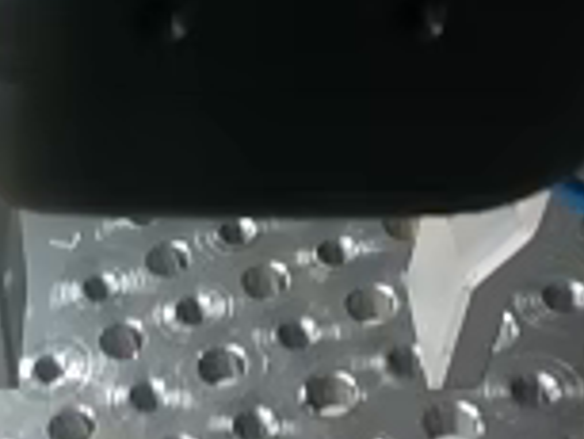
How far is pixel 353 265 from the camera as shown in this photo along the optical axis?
214 millimetres

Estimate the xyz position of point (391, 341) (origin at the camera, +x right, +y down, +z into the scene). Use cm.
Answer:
(1.7, 2.1, 20.1)

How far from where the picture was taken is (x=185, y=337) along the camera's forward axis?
20.6 centimetres

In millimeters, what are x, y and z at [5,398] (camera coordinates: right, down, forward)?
(-51, 32, 202)

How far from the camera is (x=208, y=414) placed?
7.67 inches

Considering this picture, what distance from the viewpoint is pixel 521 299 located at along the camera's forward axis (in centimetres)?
20.4

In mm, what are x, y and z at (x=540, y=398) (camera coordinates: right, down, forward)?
(39, 29, 191)

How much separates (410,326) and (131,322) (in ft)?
0.164

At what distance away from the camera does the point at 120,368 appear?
8.01 inches

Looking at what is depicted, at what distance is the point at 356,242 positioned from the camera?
0.217m

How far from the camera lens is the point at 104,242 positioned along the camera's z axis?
0.736 ft

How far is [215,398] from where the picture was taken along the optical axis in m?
0.197

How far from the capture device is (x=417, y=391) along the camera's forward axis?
19.4 centimetres
